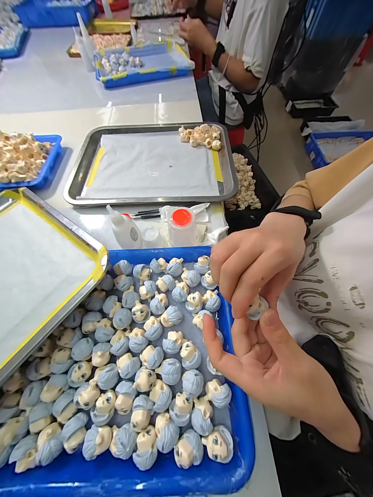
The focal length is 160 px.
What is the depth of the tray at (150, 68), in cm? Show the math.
Edges: (95, 75), (194, 62)
Real span ≈ 37.7 cm
Span in the image = √((194 - 95)² + (75 - 62)²) = 100 px
Distance from the camera = focal length × real span / span in the image = 160 × 37.7 / 100 = 60.3 cm
